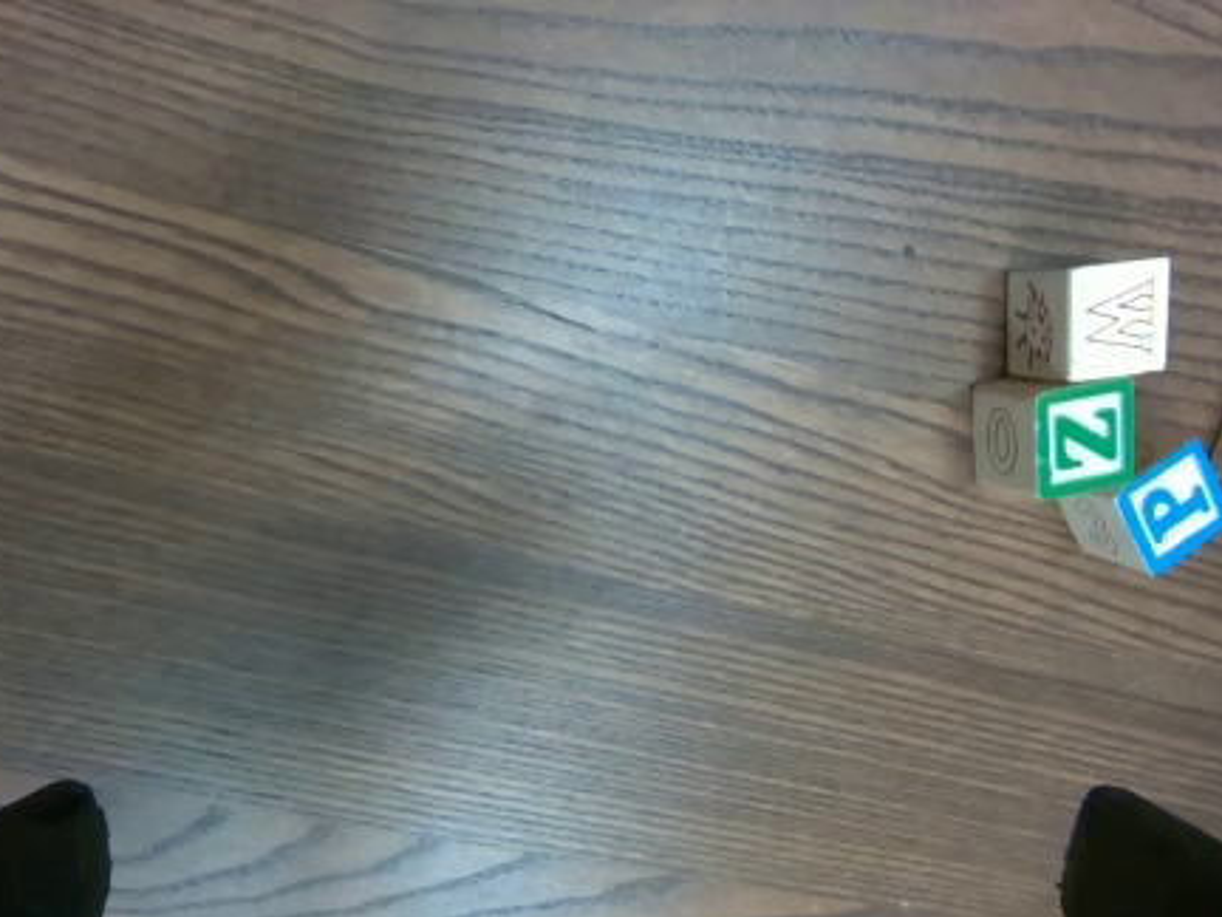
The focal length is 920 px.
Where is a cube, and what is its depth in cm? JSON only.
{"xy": [1087, 312], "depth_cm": 24.3}
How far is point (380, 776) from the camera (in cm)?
27.1
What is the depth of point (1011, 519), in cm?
28.6
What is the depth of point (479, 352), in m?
0.249
